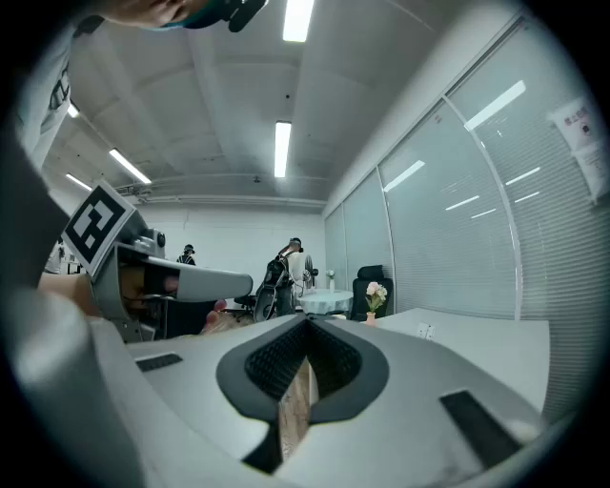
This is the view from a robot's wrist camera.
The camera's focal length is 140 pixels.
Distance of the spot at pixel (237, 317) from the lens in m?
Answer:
around 2.84 meters
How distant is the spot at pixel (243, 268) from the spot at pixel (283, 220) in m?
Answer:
around 1.65 meters
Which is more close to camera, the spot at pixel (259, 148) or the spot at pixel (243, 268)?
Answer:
the spot at pixel (259, 148)
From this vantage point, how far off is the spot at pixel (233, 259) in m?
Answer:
around 3.51 meters
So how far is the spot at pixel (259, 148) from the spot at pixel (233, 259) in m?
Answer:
around 2.80 meters
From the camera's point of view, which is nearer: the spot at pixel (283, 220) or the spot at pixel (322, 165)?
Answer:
the spot at pixel (322, 165)
